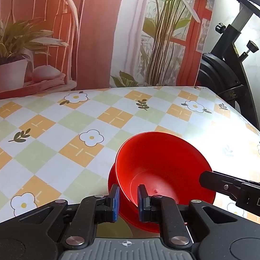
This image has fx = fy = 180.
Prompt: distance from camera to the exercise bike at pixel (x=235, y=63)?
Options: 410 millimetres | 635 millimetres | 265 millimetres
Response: 635 millimetres

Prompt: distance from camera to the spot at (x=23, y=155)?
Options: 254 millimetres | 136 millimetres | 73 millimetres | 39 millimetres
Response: 254 millimetres

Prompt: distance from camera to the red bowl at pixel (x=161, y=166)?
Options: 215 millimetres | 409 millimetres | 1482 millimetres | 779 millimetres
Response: 215 millimetres

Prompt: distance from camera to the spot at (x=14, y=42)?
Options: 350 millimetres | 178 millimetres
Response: 350 millimetres

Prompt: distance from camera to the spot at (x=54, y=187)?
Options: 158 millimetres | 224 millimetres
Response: 224 millimetres

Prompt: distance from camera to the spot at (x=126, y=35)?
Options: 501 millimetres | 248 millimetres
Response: 501 millimetres

